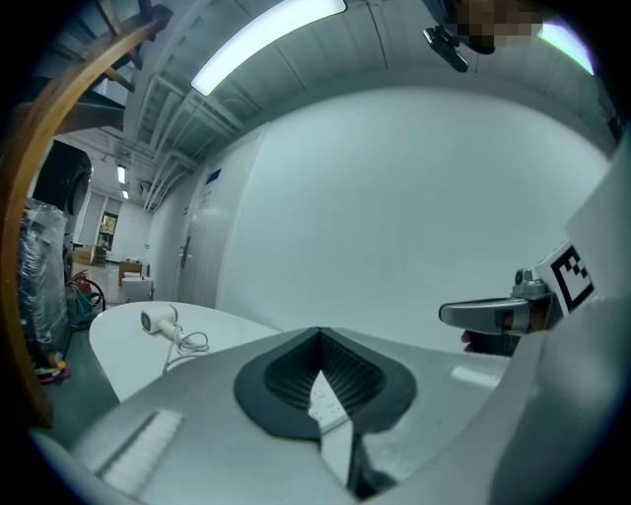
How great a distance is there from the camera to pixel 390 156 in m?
0.48

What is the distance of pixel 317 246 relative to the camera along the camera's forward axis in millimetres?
562

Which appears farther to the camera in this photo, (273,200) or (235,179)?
(235,179)

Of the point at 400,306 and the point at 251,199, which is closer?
the point at 400,306

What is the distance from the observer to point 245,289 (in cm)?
69.4

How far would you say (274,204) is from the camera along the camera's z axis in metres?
0.70

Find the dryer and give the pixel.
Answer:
(159, 322)

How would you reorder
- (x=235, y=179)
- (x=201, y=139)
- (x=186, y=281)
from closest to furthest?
(x=235, y=179) → (x=186, y=281) → (x=201, y=139)

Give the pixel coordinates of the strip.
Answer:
(325, 398)

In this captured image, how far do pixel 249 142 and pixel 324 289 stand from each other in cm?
125.6

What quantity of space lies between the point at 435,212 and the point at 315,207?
1.422 feet

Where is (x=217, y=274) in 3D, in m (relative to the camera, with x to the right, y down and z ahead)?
(-0.631, 0.140, 0.835)

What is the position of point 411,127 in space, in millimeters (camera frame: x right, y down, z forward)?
(396, -526, 456)

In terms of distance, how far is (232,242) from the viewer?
2.653 ft

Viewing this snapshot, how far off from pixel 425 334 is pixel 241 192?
1143 mm

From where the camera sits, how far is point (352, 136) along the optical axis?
0.57m

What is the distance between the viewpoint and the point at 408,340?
37.5cm

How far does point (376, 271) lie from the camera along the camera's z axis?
45.6 centimetres

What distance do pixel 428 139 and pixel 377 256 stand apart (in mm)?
523
